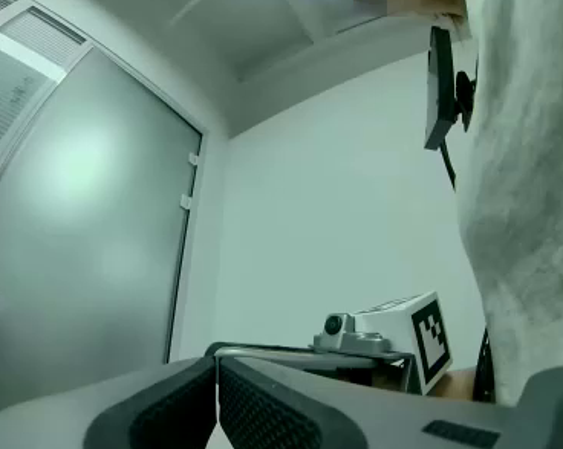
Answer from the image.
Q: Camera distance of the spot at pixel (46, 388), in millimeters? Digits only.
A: 369
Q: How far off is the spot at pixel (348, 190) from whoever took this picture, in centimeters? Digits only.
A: 111.9
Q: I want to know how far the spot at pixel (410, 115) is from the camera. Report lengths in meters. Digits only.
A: 1.125
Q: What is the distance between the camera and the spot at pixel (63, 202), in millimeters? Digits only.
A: 597
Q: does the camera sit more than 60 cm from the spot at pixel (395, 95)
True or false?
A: true
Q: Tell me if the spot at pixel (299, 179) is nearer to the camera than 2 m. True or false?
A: true
